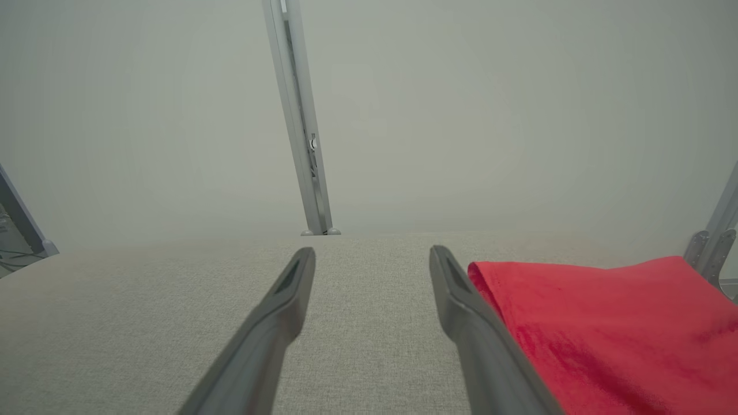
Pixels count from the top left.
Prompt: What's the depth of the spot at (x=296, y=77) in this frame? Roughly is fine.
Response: 652 mm

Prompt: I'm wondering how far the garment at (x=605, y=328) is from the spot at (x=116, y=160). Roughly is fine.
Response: 1098 mm

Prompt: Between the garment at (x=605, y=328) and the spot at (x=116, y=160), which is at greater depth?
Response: the spot at (x=116, y=160)

